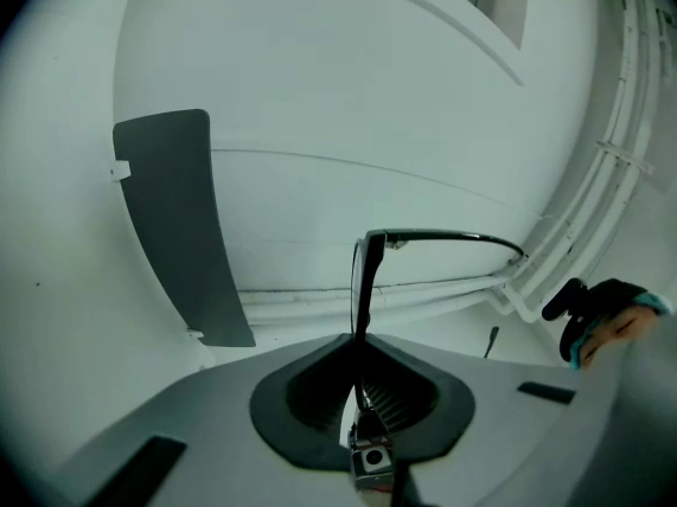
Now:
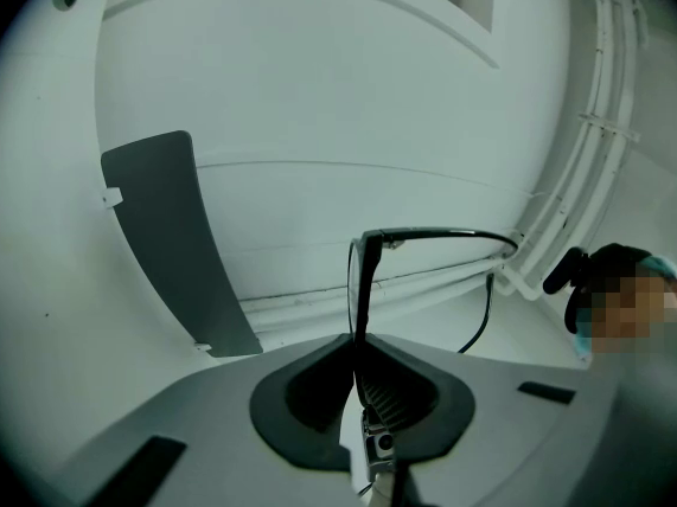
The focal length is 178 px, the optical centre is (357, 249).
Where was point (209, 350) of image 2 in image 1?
[201, 337]
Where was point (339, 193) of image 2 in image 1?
[351, 194]
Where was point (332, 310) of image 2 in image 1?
[332, 311]
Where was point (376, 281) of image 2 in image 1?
[377, 286]
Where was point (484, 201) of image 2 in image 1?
[493, 218]
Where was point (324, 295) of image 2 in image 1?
[324, 295]
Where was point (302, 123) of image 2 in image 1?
[322, 119]
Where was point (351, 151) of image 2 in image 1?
[368, 152]
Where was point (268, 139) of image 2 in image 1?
[286, 131]
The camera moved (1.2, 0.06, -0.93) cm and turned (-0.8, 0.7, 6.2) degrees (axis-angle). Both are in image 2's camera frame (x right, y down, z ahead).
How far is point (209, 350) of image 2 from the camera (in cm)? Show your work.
Same point in image 1: (201, 337)
Lens distortion: too large to triangulate
Depth by eye ≈ 54.2 cm
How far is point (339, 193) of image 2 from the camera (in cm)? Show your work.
Same point in image 1: (351, 194)
Lens distortion: small
Corrected for the turn = (351, 194) rotated by (0.8, -0.7, -6.2) degrees = (343, 192)
Parallax in x = 343 - 339 = 4 px, too small to triangulate
Depth by eye ≈ 52.0 cm
